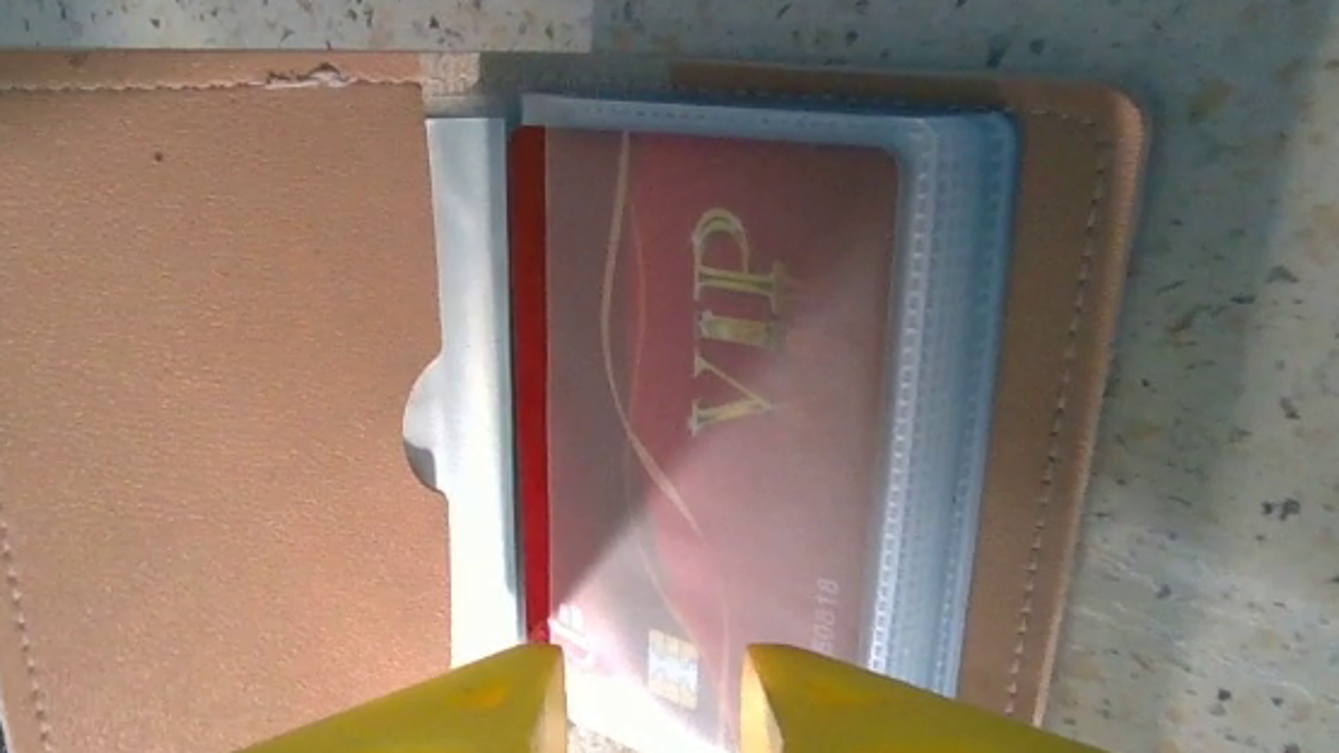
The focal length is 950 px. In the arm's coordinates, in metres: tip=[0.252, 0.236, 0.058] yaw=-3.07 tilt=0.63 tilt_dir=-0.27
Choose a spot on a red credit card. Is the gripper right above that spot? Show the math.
Red credit card: at (708, 404)
Going straight down, the gripper lands at: (801, 556)
Error right in the image ~ -0.013 m
Error up in the image ~ 0.018 m
Image right, in the arm's axes = (cos(yaw), sin(yaw)) = (cos(-3.07), sin(-3.07)) = (-0.997, -0.072)
Image up, in the arm's axes = (-sin(yaw), cos(yaw)) = (0.072, -0.997)
Move = error right * image right + error up * image up = -0.013 * (-0.997, -0.072) + 0.018 * (0.072, -0.997) = (0.014, -0.017) m
Goal = tip + move = (0.252, 0.236) + (0.014, -0.017) = (0.266, 0.219) m
Length of the move = sqrt(0.014**2 + (-0.017)**2) = 0.022 m
Lined up (within 0.02 m)? 0.022 >= 0.02, so no
